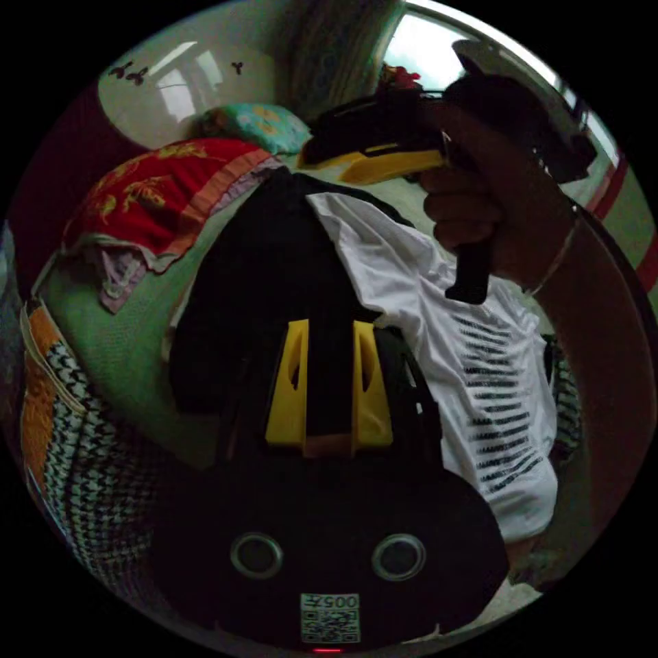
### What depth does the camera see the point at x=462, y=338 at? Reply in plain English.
It's about 39.3 cm away.

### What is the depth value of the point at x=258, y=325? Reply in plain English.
19.6 cm.

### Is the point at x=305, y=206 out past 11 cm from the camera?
Yes

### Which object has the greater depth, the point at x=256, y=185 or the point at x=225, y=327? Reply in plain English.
The farther one is the point at x=256, y=185.

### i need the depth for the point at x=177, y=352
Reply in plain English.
It's about 15.4 cm away.

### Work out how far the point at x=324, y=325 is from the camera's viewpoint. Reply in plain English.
22.2 cm, roughly.

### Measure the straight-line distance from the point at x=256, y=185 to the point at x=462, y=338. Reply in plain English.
roughly 75.2 cm

